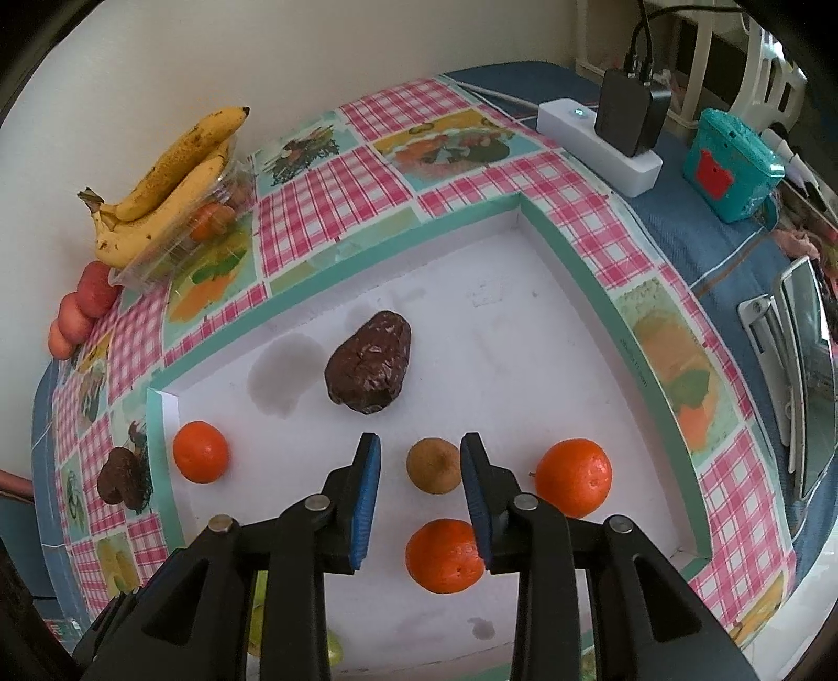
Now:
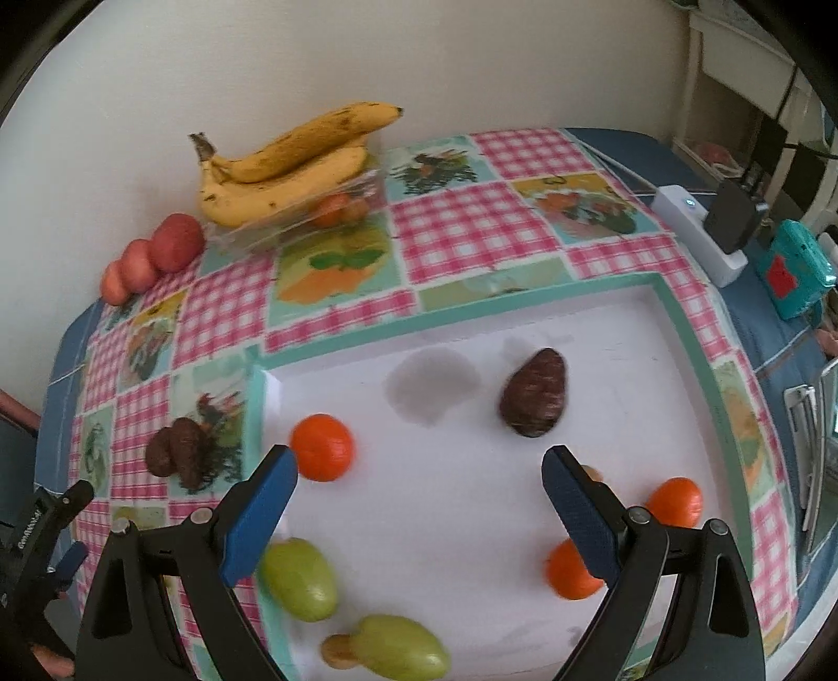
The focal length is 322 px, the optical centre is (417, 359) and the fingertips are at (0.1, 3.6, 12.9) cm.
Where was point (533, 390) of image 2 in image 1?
[351, 363]
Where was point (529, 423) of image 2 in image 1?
[361, 398]
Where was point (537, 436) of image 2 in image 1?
[374, 411]
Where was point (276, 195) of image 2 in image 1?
[152, 226]
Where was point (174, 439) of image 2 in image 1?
[111, 469]
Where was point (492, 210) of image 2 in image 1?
[347, 178]
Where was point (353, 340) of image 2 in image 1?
[214, 346]
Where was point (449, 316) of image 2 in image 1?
[285, 300]
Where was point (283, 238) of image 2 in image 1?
[175, 260]
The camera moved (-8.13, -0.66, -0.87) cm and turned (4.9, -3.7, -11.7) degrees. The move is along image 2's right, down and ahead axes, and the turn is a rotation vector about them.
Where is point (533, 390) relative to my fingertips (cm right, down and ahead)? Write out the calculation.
In image 1: (351, 363)
Lens distortion: small
Without the rotation = (351, 363) rotated by (-4.9, 3.7, 11.7) degrees = (370, 379)
Shift in x = 370 - 533 = -163 px
Pixels from centre = 370 - 417 = -47 px
Depth = (focal length * move right - pixels from centre * move ahead) / shift = (322 * (-8.13) - (-47) * (-0.87)) / (-163) = (-2617.86 - 40.89) / (-163) = -2658.75 / (-163) = 16.3 cm
Right of the camera: about 6.2 cm
Down from the camera: about 1.6 cm
From the fingertips = (right, down, depth) - fingertips = (6.2, 1.6, 16.3) - (0.1, 3.6, 12.9) = (6.1, -2.0, 3.4) cm
Would the fingertips close on that exact spot? no
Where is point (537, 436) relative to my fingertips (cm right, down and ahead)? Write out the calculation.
In image 1: (374, 411)
Lens distortion: small
Without the rotation = (374, 411) rotated by (-4.9, 3.7, 11.7) degrees = (382, 431)
Shift in x = 382 - 537 = -155 px
Pixels from centre = 382 - 417 = -35 px
Depth = (focal length * move right - pixels from centre * move ahead) / shift = (322 * (-8.13) - (-35) * (-0.87)) / (-155) = (-2617.86 - 30.45) / (-155) = -2648.31 / (-155) = 17.1 cm
Right of the camera: about 6.8 cm
Down from the camera: about 4.3 cm
From the fingertips = (right, down, depth) - fingertips = (6.8, 4.3, 17.1) - (0.1, 3.6, 12.9) = (6.7, 0.7, 4.2) cm
Would the fingertips close on that exact spot? no
